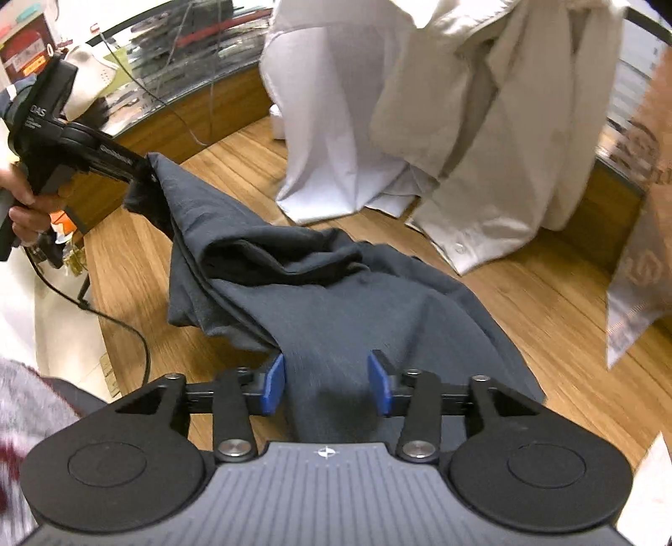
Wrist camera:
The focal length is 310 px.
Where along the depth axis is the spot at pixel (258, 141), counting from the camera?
about 559 millimeters
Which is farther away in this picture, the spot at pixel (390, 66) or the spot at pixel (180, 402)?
the spot at pixel (390, 66)
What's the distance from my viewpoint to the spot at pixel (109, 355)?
about 339 millimeters
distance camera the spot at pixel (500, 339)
about 262 millimeters
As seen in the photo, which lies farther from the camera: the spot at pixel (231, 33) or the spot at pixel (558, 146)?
the spot at pixel (231, 33)
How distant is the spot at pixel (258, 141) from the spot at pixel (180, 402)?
about 582 millimeters
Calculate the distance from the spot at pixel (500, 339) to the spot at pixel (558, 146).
about 211 millimeters
